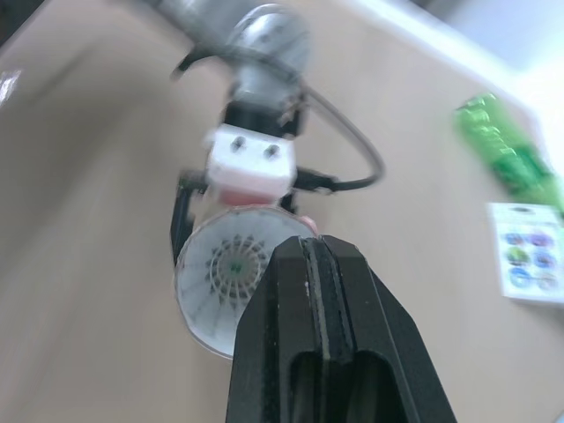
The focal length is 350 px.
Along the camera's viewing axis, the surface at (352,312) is 6.4 cm out.
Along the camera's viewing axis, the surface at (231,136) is 20.5 cm out.
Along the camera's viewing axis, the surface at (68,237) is 25.6 cm out.
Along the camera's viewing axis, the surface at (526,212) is 49.1 cm out.
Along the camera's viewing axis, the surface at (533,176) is 50.0 cm out.
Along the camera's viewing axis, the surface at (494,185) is 52.8 cm out.
